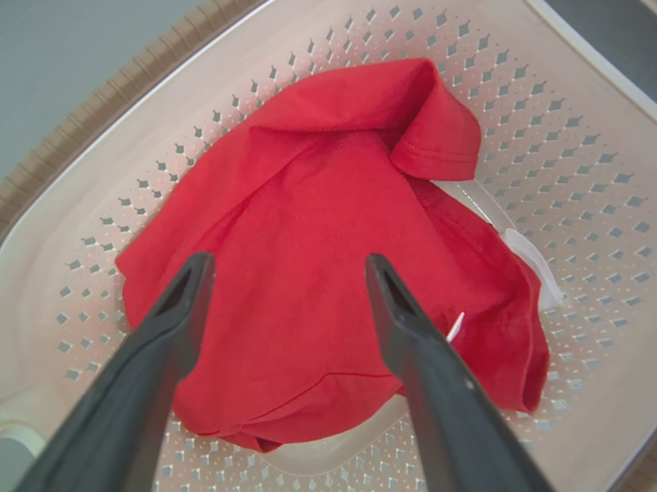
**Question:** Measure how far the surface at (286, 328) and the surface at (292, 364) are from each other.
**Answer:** About 19 millimeters.

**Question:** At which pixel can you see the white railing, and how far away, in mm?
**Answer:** I can't tell, because I don't see any white railing.

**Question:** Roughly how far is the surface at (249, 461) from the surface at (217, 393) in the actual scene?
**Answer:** About 65 millimeters.

